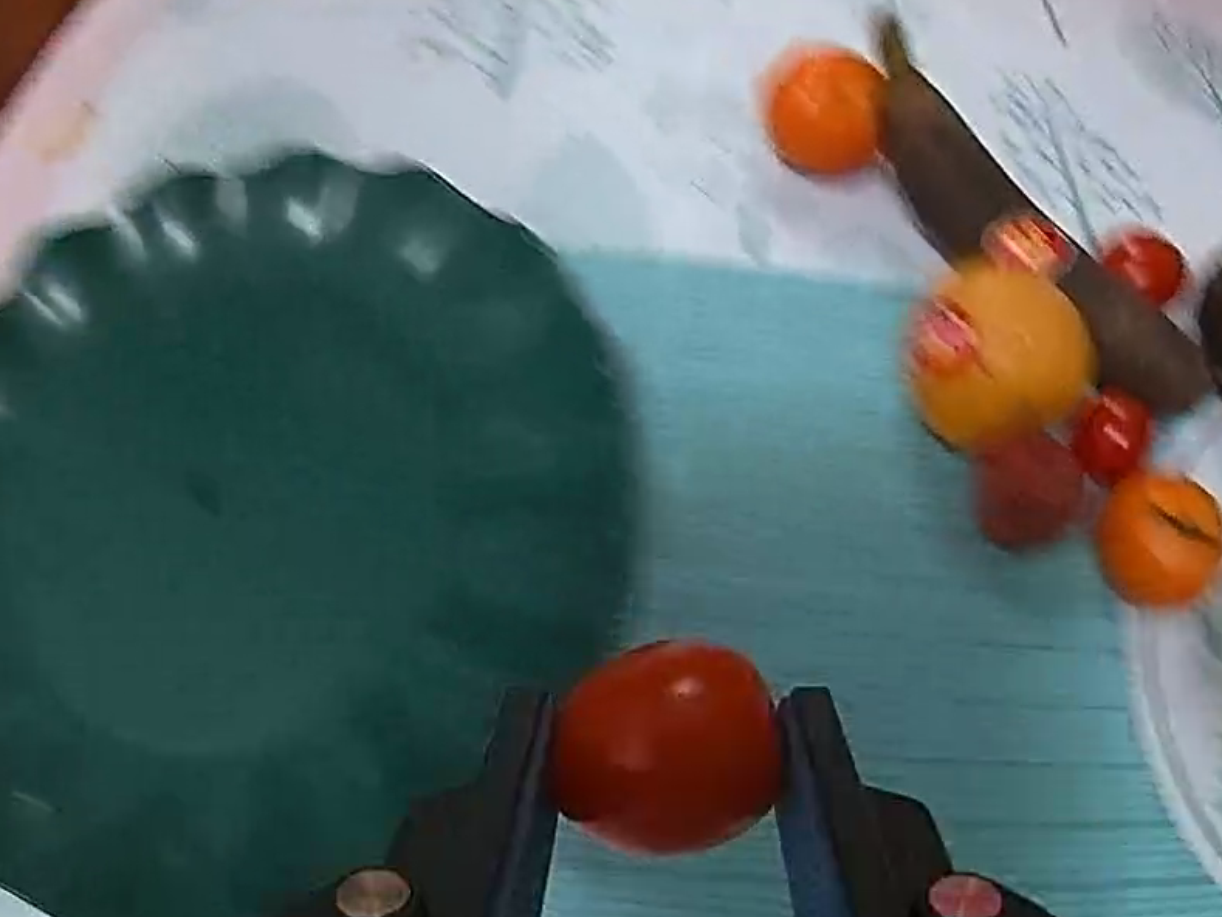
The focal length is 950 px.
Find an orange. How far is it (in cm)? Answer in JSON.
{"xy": [996, 341], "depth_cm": 24.2}
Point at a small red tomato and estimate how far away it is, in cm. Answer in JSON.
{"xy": [1108, 439], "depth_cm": 25.7}
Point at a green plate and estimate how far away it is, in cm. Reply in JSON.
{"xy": [273, 480], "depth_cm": 25.7}
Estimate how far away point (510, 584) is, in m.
0.240
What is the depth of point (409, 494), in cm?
25.7
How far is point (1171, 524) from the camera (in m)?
0.232
